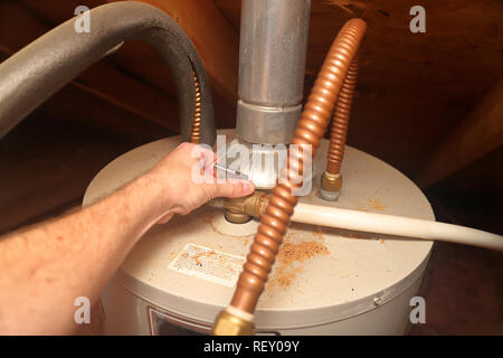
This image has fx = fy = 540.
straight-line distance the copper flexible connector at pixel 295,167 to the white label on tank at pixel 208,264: 22.7 centimetres
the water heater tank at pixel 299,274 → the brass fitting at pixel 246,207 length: 12.5 centimetres
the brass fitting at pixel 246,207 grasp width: 3.3 centimetres
